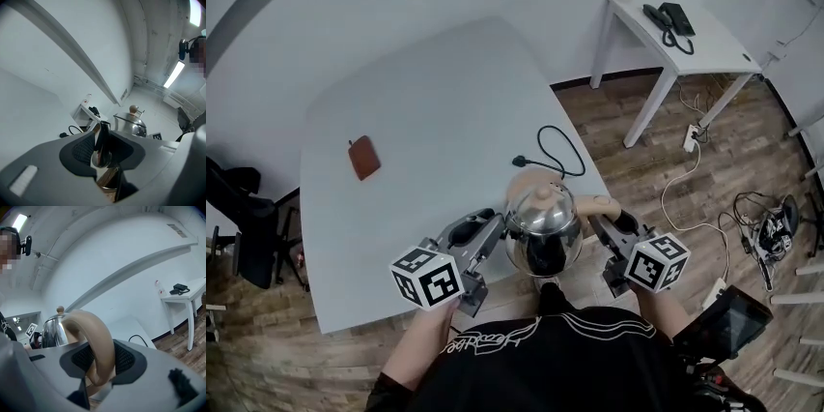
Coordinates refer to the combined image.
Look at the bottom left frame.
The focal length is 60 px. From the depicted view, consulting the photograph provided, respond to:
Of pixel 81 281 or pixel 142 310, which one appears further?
pixel 81 281

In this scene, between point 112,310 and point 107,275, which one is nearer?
point 107,275

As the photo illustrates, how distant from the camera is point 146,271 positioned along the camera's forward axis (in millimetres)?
794

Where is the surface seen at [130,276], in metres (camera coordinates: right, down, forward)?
(0.466, -0.544, 0.904)

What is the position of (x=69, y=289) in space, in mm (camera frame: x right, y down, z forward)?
(-763, -426, 1228)

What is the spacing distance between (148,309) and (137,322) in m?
0.546

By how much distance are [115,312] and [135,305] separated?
37.4 cm

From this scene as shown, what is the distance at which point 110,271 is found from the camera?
872 millimetres

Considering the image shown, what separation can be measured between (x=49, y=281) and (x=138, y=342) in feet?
8.284

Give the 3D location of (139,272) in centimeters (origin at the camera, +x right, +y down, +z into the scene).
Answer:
(61.4, -61.1, 84.2)

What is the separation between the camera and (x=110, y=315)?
3.674 ft

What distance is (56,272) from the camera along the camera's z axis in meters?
1.353

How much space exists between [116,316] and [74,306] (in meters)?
0.992

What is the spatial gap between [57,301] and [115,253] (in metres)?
1.744

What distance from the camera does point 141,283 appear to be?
85.8 cm

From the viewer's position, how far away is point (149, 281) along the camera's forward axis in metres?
0.803

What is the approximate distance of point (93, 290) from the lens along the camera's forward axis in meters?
1.147

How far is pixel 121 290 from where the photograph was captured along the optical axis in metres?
0.991

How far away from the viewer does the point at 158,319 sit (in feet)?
2.727

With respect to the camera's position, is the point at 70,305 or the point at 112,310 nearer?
the point at 112,310

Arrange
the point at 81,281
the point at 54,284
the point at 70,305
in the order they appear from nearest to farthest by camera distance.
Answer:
the point at 81,281, the point at 70,305, the point at 54,284

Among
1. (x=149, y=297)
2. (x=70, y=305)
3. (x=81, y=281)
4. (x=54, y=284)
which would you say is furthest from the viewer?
(x=54, y=284)

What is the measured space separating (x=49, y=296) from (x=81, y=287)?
137.5 centimetres
